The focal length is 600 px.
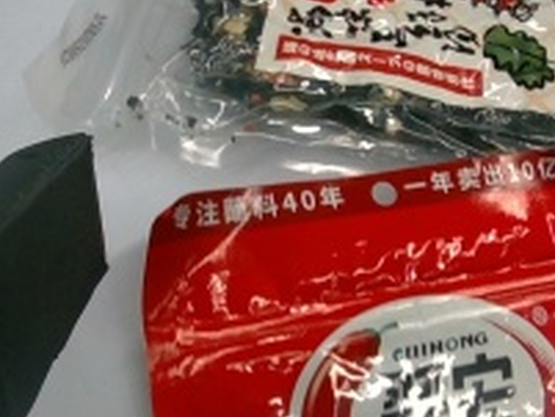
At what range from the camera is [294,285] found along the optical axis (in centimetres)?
17.6

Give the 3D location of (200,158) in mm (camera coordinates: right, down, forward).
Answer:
(-26, -17, 205)

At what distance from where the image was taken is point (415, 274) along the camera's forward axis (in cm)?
18.2

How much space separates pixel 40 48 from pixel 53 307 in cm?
18.6

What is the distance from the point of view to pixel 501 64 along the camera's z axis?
0.23 meters

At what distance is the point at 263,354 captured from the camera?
0.17 m

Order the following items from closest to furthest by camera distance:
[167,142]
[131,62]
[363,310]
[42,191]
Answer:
[42,191] < [363,310] < [167,142] < [131,62]

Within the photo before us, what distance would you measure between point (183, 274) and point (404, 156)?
0.288 ft

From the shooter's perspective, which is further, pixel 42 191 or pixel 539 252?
pixel 539 252

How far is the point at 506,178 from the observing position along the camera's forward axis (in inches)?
7.63

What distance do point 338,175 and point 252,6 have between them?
0.08 m

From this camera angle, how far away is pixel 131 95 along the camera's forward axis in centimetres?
21.7

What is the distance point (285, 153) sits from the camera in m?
0.21

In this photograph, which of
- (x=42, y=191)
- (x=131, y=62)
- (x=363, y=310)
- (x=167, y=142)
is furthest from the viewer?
(x=131, y=62)

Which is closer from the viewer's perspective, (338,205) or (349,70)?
(338,205)

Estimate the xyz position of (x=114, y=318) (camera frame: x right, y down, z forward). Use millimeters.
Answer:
(-48, 33, 179)

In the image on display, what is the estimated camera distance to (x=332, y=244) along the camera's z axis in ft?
0.59

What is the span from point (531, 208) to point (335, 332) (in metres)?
0.08

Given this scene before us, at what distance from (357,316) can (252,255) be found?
0.04 metres

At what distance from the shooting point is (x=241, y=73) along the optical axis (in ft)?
0.72

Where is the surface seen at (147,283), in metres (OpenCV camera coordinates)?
(-0.036, 0.021, 0.167)

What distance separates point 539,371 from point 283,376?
3.07 inches
